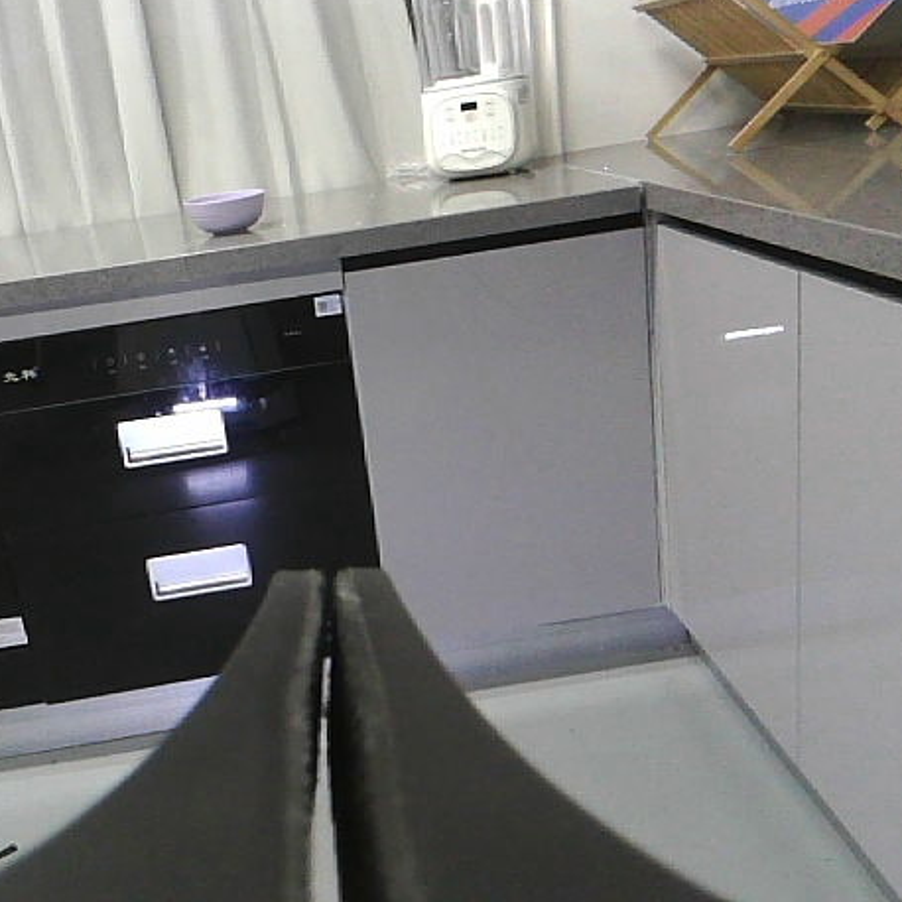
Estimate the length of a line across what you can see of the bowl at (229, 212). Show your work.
True size ≈ 11.3 cm
Edges: (190, 217), (263, 209)
Size in pixels = √((263 - 190)² + (217 - 209)²) = 73 px
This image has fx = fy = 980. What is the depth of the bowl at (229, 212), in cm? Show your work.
Distance = focal length × true size / size in pixels = 980 × 11.3 / 73 = 151.7 cm
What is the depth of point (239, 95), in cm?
195.5
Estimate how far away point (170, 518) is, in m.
1.559
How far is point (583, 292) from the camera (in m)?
1.480
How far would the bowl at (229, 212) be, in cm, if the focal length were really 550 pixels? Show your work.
Distance = focal length × true size / size in pixels = 550 × 11.3 / 73 = 85.1 cm
